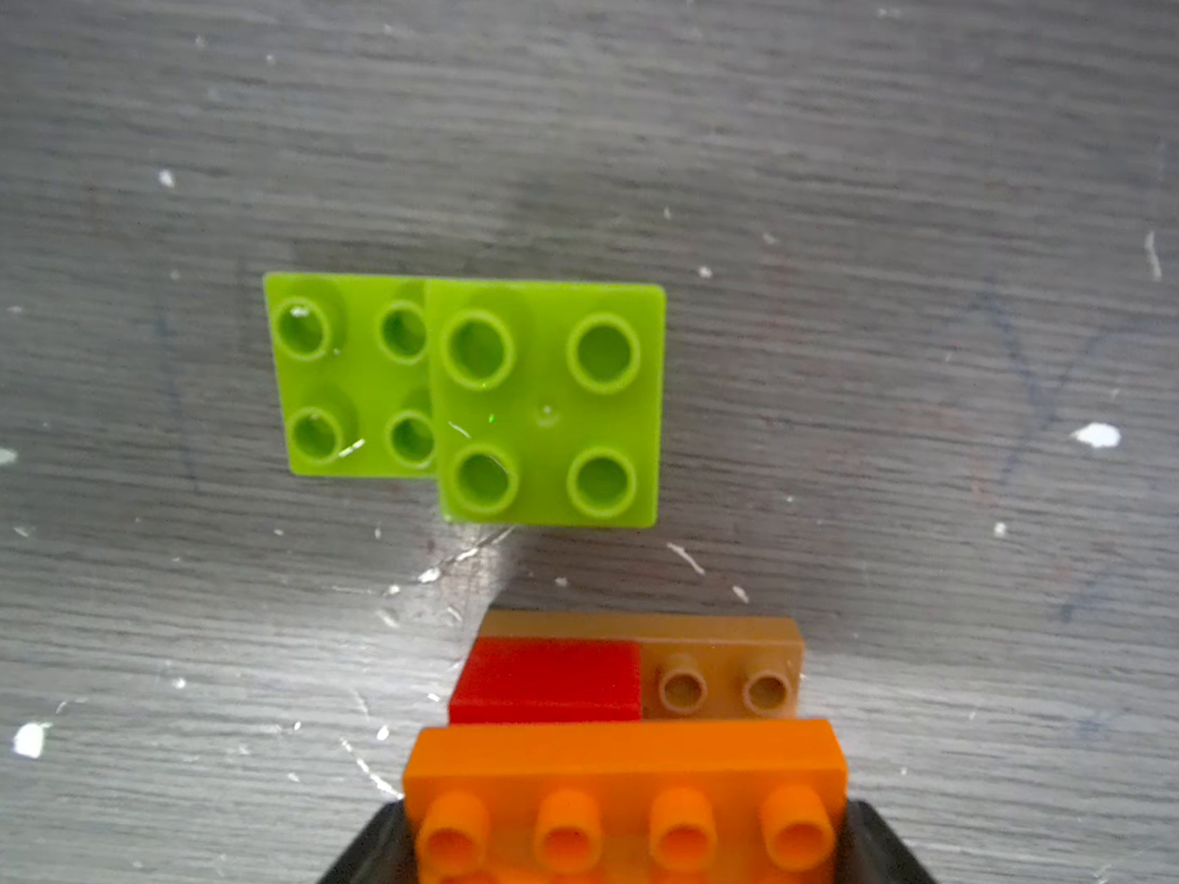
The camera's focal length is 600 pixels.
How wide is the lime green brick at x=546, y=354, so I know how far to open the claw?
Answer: 1.2 inches.
